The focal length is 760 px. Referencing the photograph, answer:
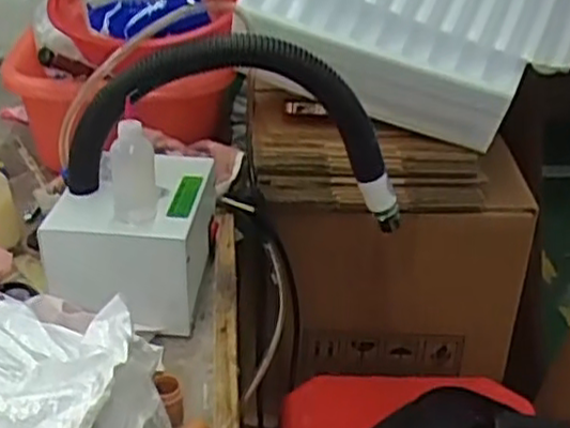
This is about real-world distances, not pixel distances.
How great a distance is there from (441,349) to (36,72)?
1.947ft

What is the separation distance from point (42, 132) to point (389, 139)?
1.389ft

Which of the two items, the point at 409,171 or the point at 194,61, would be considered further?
the point at 409,171

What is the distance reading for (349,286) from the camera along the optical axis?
38.95 inches

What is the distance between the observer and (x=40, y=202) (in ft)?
2.817

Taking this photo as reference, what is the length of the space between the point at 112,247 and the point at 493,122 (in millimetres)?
420

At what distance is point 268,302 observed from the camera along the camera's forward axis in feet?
2.865

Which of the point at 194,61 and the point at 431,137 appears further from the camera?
the point at 431,137

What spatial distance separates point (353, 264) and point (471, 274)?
0.505 feet

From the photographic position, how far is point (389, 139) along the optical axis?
0.879 meters

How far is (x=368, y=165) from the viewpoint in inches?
27.23

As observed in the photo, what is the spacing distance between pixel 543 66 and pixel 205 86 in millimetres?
356

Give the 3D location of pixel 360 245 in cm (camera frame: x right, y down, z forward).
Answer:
(9.1, 3.8, 92.0)

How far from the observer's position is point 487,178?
877 millimetres

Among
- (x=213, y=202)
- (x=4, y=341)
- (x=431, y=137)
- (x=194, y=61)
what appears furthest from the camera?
(x=431, y=137)

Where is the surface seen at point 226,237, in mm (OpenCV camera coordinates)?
(-61, 24, 794)

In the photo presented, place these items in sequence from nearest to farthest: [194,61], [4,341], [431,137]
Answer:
[4,341] → [194,61] → [431,137]

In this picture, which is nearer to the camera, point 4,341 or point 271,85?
point 4,341

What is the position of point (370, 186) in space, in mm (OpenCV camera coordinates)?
(76, -24, 684)

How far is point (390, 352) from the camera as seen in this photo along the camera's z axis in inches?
38.49

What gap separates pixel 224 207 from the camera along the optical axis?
82.6 cm

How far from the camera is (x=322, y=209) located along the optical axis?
878mm

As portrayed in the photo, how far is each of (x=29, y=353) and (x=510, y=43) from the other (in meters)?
0.548
